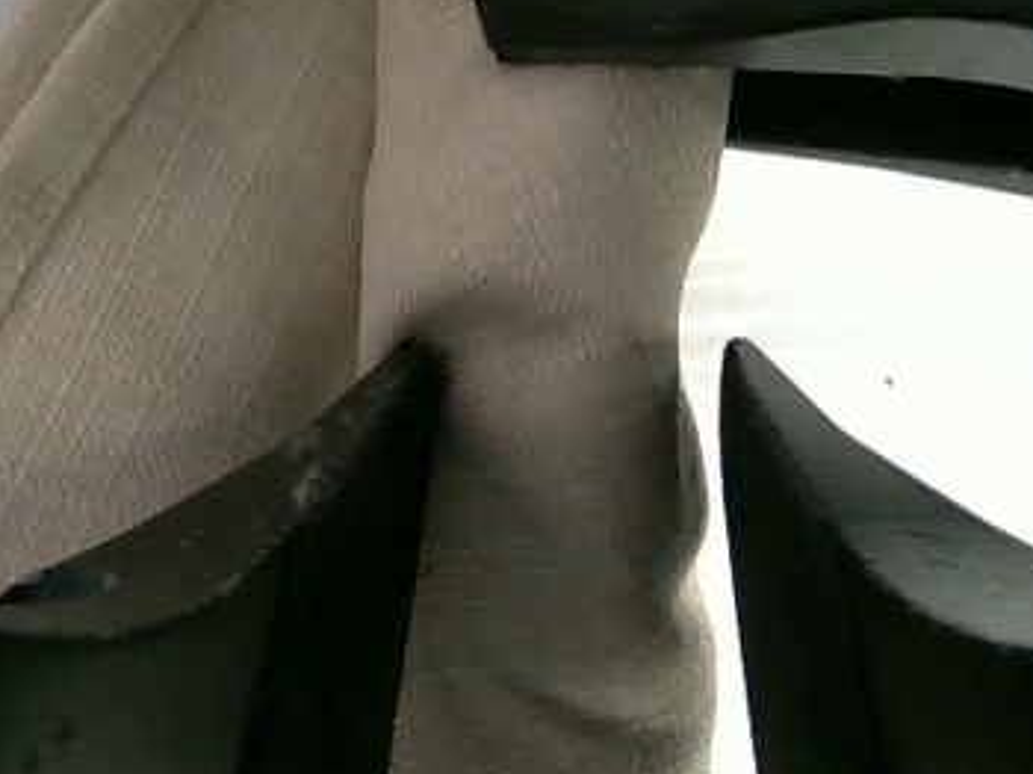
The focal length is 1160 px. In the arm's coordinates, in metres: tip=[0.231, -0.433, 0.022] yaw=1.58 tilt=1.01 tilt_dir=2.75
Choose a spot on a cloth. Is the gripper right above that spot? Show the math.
Cloth: pixel (246, 158)
Where the gripper would land: (561, 368)
Error right in the picture ≈ -0.037 m
Error up in the picture ≈ 0.026 m
Picture right, in the arm's axes = (cos(yaw), sin(yaw)) = (cos(1.58), sin(1.58)) = (-0.009, 1.000)
Picture up, in the arm's axes = (-sin(yaw), cos(yaw)) = (-1.000, -0.009)
Move = error right × picture right + error up × picture up = -0.037 × (-0.009, 1.000) + 0.026 × (-1.000, -0.009) = (-0.026, -0.037) m
Goal = tip + move = (0.231, -0.433) + (-0.026, -0.037) = (0.205, -0.470) m
Distance to move = √((-0.026)² + (-0.037)²) = 0.045 m
Lined up (within 0.02 m)? 0.045 ≥ 0.02, so no
